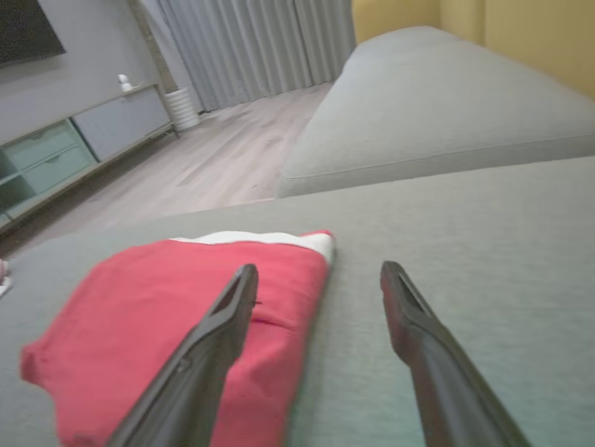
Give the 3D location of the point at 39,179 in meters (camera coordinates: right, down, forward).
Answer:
(-1.501, -0.257, 1.847)

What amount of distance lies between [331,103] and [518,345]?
0.800 m

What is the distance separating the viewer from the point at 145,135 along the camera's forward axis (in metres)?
2.607

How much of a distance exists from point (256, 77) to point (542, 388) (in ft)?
12.692

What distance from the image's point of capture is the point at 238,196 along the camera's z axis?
1421mm

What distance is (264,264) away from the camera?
20.0 centimetres

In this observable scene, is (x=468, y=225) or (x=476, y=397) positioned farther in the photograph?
(x=468, y=225)

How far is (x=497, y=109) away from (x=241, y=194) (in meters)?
1.117

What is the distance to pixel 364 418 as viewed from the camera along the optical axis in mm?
136

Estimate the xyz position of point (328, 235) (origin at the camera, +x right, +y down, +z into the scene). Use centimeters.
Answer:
(2.4, 1.0, 23.7)

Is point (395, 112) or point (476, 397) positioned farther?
point (395, 112)

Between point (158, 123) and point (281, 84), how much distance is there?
145.2cm

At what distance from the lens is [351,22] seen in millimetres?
3094

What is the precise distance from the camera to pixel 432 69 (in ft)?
2.634

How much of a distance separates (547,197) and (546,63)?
2.193 ft

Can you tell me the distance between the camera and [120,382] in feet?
0.453

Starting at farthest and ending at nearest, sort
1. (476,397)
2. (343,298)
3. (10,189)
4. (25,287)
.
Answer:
1. (10,189)
2. (25,287)
3. (343,298)
4. (476,397)

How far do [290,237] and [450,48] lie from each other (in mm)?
1109

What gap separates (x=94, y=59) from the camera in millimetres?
2589

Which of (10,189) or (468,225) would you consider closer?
(468,225)

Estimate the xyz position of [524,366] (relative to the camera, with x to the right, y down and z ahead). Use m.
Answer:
(0.109, 0.068, 0.133)

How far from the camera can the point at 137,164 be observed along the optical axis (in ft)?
8.499

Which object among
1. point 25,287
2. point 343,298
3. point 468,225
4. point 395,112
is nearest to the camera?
point 343,298
